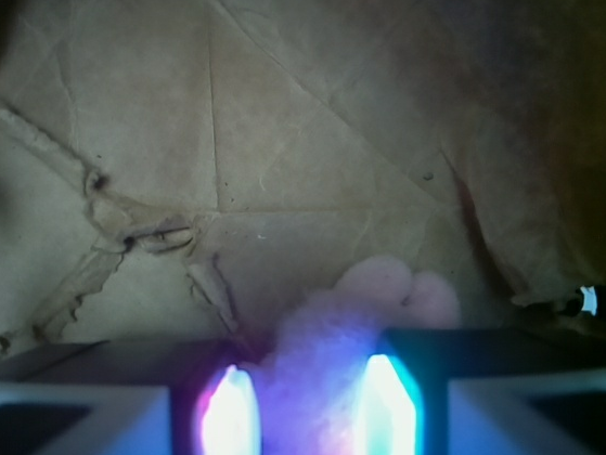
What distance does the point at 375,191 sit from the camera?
0.086 m

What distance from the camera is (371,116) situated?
8.7 centimetres

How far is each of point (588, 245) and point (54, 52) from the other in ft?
0.376

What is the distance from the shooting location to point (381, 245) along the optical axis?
0.084 m

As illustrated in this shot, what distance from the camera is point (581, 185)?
0.224ft

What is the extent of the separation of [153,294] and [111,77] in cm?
4.5

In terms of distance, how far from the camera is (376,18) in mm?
81

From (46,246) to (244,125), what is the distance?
0.047 m

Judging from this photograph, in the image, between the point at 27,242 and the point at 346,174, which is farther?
the point at 346,174

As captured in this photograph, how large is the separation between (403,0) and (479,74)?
0.074 feet

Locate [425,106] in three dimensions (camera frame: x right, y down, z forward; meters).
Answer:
(0.030, -0.029, 0.087)

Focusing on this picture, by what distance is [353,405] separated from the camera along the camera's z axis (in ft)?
0.245

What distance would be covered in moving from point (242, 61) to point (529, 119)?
0.062m

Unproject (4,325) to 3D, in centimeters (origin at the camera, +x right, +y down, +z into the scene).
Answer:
(-5.6, 1.8, 6.1)

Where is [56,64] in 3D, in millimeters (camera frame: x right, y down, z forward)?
(-49, -33, 67)

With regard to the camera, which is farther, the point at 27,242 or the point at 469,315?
the point at 469,315

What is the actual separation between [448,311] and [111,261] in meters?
0.075

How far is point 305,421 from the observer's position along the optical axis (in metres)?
0.072

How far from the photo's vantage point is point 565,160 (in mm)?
69

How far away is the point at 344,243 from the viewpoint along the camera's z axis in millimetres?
82

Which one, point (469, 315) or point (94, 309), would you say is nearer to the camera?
point (94, 309)
